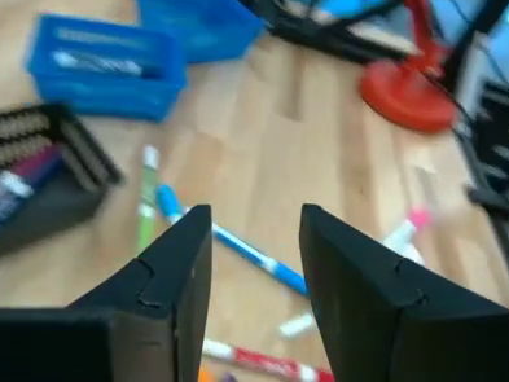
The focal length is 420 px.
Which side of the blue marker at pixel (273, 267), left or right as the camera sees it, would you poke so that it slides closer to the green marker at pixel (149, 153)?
Right.
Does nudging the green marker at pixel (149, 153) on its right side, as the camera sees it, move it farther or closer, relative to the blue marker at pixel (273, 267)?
Farther.
